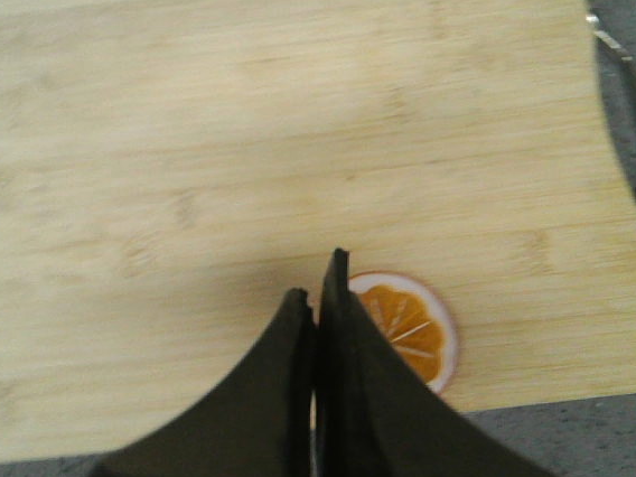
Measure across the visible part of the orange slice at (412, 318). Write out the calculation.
Physical size ≈ 5.2 cm
Opposite edges: (376, 272), (453, 369)
Apparent size = √((453 - 376)² + (369 - 272)²) = 124 px
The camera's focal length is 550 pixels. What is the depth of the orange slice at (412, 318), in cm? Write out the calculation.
Distance from the camera = focal length · physical size / apparent size = 550 · 5.2 / 124 = 23.1 cm
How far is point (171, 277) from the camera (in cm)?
24.2
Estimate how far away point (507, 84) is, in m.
0.254
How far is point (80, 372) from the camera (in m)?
0.237
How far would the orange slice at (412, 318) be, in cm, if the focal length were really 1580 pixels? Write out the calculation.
Distance from the camera = focal length · physical size / apparent size = 1580 · 5.2 / 124 = 66.3 cm
